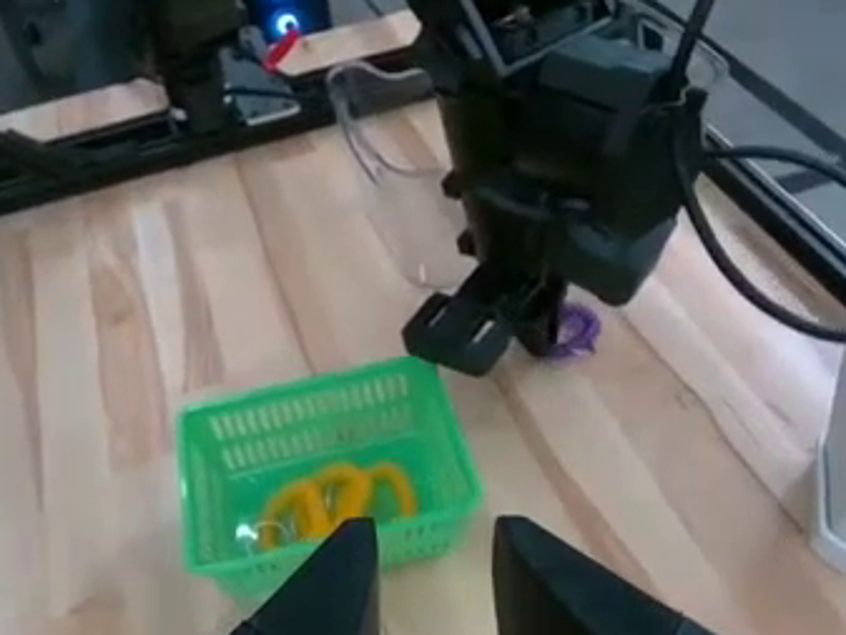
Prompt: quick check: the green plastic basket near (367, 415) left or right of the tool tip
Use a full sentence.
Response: In the photo, the green plastic basket near (367, 415) is found to the left of the gripper.

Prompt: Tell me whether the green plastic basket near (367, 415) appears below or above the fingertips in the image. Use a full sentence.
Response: The green plastic basket near (367, 415) appears above the fingertips in the image.

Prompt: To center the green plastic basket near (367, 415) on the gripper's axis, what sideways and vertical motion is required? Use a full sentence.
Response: Aligning the claw with the green plastic basket near (367, 415) in the gripper's own frame takes 1.5 cm to the left and 11.6 cm down.

